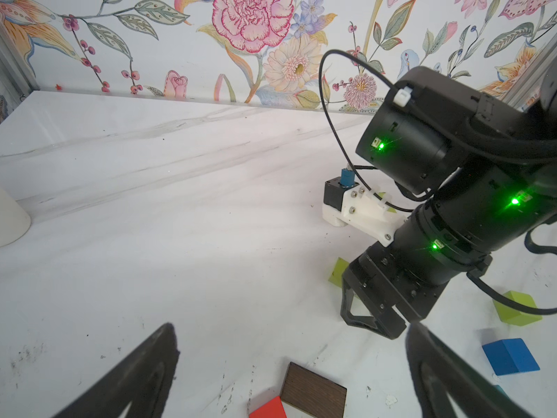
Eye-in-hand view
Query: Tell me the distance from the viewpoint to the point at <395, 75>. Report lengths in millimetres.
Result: 588 mm
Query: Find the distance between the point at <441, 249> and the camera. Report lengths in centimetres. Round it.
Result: 17 cm
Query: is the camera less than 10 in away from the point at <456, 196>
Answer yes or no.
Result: Yes
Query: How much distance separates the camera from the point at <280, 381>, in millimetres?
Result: 239 mm
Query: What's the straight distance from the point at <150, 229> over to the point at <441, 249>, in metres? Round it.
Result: 0.33 m
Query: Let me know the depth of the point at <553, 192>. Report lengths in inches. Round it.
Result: 4 in
